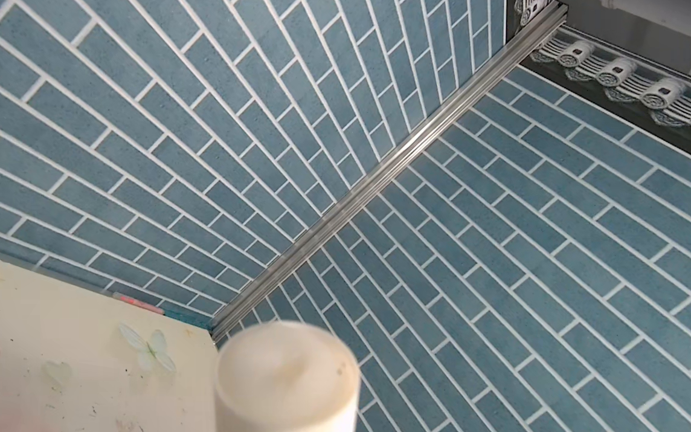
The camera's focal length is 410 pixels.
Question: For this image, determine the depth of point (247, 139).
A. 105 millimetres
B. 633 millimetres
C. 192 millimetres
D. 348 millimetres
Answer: B

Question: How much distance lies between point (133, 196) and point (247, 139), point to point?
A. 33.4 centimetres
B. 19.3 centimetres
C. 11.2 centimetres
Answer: B

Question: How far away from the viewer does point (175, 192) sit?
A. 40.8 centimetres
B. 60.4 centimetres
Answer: B

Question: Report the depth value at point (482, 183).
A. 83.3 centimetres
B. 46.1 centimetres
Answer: A

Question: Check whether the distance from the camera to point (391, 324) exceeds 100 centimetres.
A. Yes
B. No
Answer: B

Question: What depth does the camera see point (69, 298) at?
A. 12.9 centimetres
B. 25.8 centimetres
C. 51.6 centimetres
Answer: C

